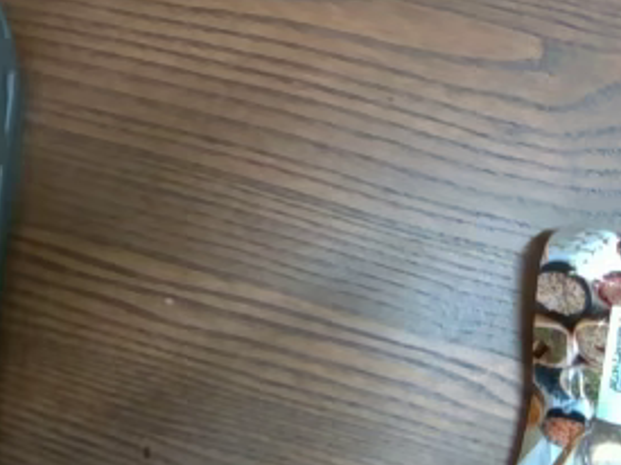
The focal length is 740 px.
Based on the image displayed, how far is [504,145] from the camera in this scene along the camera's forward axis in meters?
0.294

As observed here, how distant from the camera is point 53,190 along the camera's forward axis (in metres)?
0.293

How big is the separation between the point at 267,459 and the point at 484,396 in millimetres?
89

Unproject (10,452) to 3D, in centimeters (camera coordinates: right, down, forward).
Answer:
(-12.2, 9.0, 28.7)

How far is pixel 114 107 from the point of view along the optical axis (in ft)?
0.966

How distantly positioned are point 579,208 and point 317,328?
112mm

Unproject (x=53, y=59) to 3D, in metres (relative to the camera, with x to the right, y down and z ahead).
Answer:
(-0.105, -0.070, 0.295)

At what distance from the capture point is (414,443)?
28.8 centimetres

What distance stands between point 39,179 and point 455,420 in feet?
0.630

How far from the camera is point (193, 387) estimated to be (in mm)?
289

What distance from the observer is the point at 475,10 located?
29.8cm

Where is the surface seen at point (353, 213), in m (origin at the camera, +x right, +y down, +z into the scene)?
(0.016, -0.007, 0.292)

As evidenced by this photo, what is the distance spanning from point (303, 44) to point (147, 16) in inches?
2.52

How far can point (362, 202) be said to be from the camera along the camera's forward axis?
293 millimetres

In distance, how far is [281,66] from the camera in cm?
29.6

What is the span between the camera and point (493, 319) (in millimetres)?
291

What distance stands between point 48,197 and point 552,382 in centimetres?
20.8

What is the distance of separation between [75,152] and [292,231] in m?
0.094
